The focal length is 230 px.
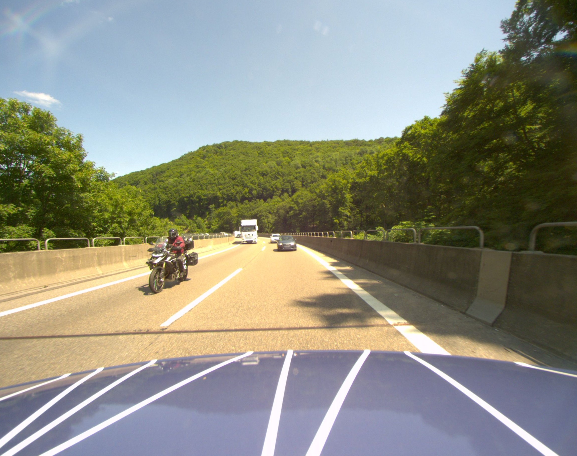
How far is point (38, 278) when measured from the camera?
288 inches

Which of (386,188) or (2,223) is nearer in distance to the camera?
(2,223)

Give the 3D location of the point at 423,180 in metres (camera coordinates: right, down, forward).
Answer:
(24.84, -8.66, 41.90)

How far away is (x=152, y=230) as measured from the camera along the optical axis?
27830 mm

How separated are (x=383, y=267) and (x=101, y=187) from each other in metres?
17.1

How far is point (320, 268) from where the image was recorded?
32.1 ft

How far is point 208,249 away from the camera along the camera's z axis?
2452 cm

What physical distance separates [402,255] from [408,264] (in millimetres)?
506

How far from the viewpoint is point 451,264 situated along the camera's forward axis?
14.6 feet

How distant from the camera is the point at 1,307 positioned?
578 cm

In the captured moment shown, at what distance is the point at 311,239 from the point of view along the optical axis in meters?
24.3

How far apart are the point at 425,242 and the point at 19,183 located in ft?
108

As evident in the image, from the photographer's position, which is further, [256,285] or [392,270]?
[256,285]

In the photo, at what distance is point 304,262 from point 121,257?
902 cm

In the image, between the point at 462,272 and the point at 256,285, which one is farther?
the point at 256,285

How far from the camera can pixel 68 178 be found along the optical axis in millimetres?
12387

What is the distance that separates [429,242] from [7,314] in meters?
29.7

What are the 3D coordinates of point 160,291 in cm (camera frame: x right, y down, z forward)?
(-381, 189, 675)

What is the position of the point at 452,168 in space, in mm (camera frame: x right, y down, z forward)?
(13729, -4874, 18994)

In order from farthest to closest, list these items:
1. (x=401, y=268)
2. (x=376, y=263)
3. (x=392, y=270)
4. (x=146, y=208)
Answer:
(x=146, y=208) > (x=376, y=263) > (x=392, y=270) > (x=401, y=268)

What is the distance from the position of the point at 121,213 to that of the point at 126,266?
366 inches

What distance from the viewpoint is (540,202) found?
14.0 m

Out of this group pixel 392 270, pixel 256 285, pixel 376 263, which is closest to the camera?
pixel 392 270
